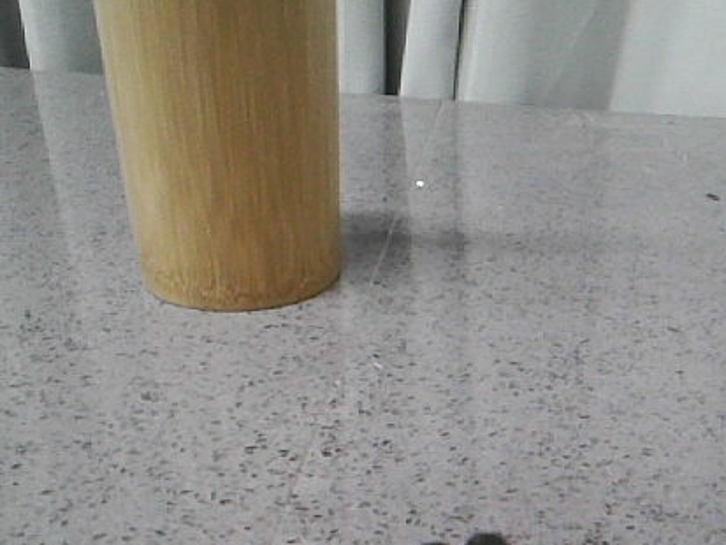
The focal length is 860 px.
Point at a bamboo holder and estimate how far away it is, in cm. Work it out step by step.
Pixel: (222, 134)
Edges: (115, 138), (338, 138)
Apparent span = 338 - 115 = 223 px
True span: about 7.8 cm
Depth = focal length * true span / apparent span = 860 * 7.8 / 223 = 30.1 cm
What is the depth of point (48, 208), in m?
0.411
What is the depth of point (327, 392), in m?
0.281
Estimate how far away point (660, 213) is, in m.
0.452
